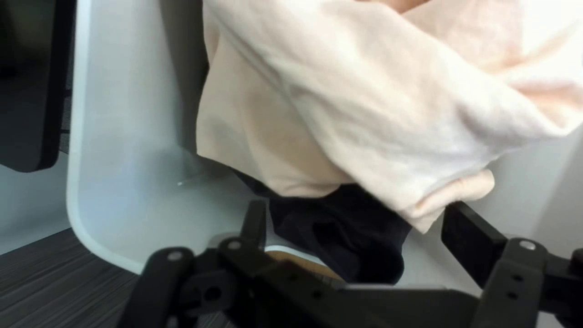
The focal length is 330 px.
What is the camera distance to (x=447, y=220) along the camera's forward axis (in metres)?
0.158

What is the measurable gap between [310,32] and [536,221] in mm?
250

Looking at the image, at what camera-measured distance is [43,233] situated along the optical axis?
1.713 feet

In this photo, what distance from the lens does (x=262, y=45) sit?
0.393ft

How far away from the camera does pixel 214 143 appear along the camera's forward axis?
0.195 m

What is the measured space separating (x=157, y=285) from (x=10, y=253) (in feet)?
1.742

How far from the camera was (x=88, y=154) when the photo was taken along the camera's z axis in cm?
16.8

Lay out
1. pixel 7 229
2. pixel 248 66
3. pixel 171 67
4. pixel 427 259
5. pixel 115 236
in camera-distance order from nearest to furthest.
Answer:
pixel 248 66 → pixel 115 236 → pixel 171 67 → pixel 427 259 → pixel 7 229

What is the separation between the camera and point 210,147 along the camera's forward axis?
199mm

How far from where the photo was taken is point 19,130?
247 mm

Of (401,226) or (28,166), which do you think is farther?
(28,166)

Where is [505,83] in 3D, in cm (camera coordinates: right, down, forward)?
(6.9, -2.7, 10.9)

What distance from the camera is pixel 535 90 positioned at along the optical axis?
0.112m

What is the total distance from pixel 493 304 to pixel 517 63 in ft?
0.270

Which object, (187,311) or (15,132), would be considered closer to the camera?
(187,311)

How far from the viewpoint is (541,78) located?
113 millimetres

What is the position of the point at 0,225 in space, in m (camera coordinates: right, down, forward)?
(-0.405, 0.082, 0.464)

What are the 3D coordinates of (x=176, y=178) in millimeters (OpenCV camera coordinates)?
(-85, 9, 244)

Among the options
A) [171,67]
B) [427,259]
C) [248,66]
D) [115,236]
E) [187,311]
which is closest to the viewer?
[187,311]

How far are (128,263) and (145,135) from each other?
0.249 ft

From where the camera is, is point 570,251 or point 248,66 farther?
point 570,251

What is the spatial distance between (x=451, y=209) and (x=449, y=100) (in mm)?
67

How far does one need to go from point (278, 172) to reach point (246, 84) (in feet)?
0.145
